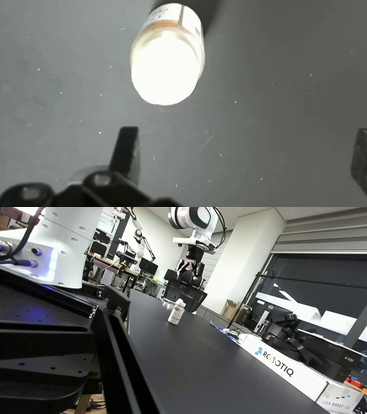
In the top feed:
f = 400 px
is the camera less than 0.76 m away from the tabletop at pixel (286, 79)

yes

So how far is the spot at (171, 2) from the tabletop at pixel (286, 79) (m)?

0.123

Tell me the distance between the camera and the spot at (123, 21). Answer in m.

0.341

